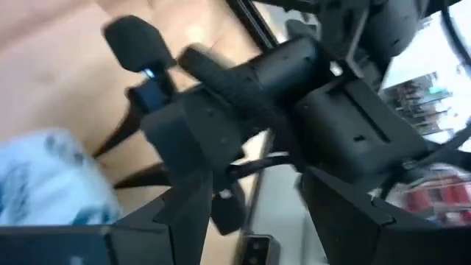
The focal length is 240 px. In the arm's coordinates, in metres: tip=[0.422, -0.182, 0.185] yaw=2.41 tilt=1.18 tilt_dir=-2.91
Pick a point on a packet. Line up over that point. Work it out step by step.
Packet: at (48, 177)
Spot straight below the gripper: (76, 219)
Offset right in the picture ~ -0.044 m
Offset up in the picture ~ 0.016 m
Picture right, in the arm's axes = (cos(yaw), sin(yaw)) = (cos(2.41), sin(2.41)) = (-0.744, 0.668)
Picture up, in the arm's axes = (-sin(yaw), cos(yaw)) = (-0.668, -0.744)
Move = offset right * picture right + offset up * picture up = -0.044 * (-0.744, 0.668) + 0.016 * (-0.668, -0.744) = (0.022, -0.041) m
New position = tip + move = (0.422, -0.182) + (0.022, -0.041) = (0.444, -0.223) m
Distance to move = sqrt(0.022**2 + (-0.041)**2) = 0.047 m
Lined up before the move (within 0.02 m)? 0.047 >= 0.02, so no
